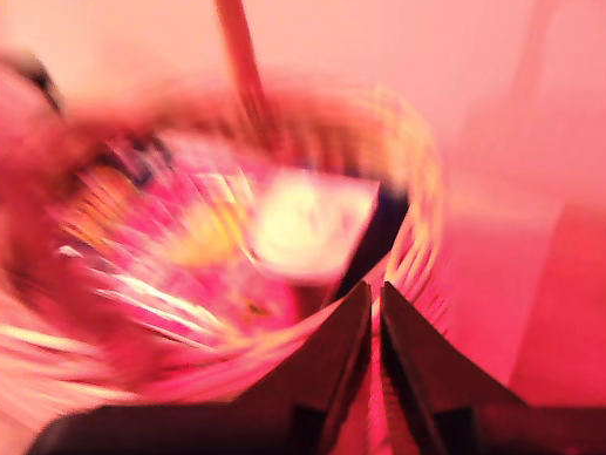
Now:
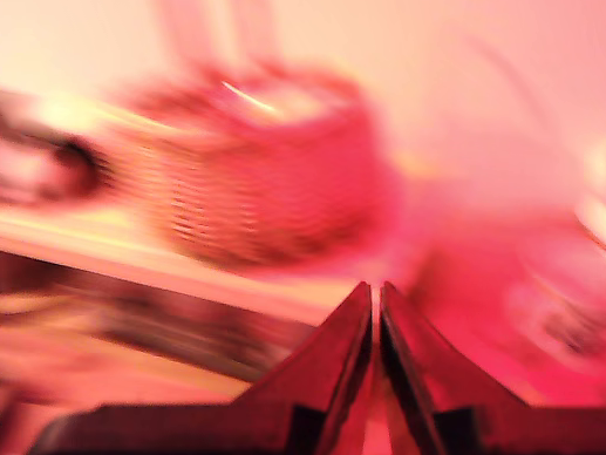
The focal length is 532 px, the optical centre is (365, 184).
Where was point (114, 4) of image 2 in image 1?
out of view
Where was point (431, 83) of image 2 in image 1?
[521, 37]
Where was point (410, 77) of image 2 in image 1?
[489, 25]
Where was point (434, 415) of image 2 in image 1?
on the gripper
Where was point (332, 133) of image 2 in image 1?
hidden
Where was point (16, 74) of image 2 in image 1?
out of view
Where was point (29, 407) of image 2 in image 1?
out of view
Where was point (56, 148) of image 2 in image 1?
out of view
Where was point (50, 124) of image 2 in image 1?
out of view
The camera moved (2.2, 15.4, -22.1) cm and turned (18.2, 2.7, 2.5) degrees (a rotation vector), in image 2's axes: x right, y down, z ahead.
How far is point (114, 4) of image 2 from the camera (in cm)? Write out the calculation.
In image 1: out of view, so can't triangulate
Depth by eye ≈ 79.1 cm
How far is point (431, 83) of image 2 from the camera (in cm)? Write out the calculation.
In image 1: (521, 37)
Lens distortion: small
With the camera's turn undone = (521, 37) rotated by (-18.2, -2.7, -2.5) degrees = (486, 205)
Parallax in y = 205 − 83 = 122 px
Pixels from centre = 205 − 184 = 21 px
Depth = (focal length × move down − pixels from centre × move ahead) / parallax = (532 × 15.4 − 21 × (-22.1)) / 122 = (8192.8 − (-464.1)) / 122 = 8656.9 / 122 = 71.0 cm
